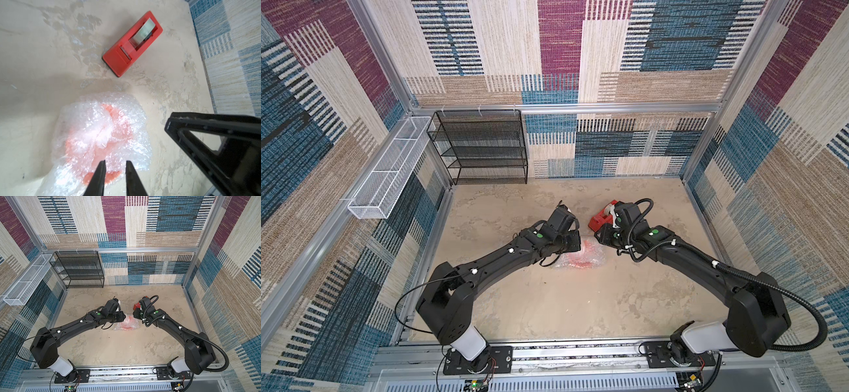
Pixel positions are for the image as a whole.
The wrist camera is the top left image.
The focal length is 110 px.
distance camera the bubble wrap at pixel column 128, row 139
Reply in plain English. -> From the lens, the bubble wrap at pixel column 128, row 139 is about 19.0 centimeters away.
What is the direct line distance between the surface at column 147, row 129 and the bubble wrap at pixel column 128, row 139? Reply in plain English. -> Going straight from the surface at column 147, row 129 to the bubble wrap at pixel column 128, row 139 covers 11.5 centimeters.
How far is the surface at column 87, row 91 to the orange bowl at pixel column 112, row 111? Reply in plain English. -> distance from the surface at column 87, row 91 to the orange bowl at pixel column 112, row 111 is roughly 7.3 centimeters
Relative to the camera, is the orange bowl at pixel column 112, row 111 farther off than the surface at column 147, row 129? -> No.
